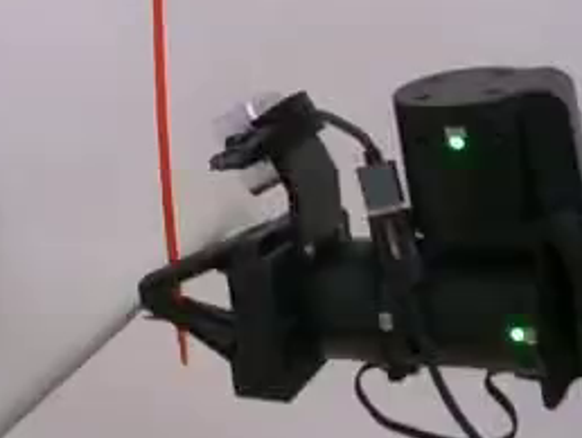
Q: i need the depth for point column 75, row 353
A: Roughly 84.8 cm
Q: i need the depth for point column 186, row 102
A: Roughly 89.5 cm
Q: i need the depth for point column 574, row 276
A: Roughly 35.0 cm
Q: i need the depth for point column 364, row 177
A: Roughly 38.3 cm
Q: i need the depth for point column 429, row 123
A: Roughly 34.7 cm
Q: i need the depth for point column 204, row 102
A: Roughly 93.6 cm
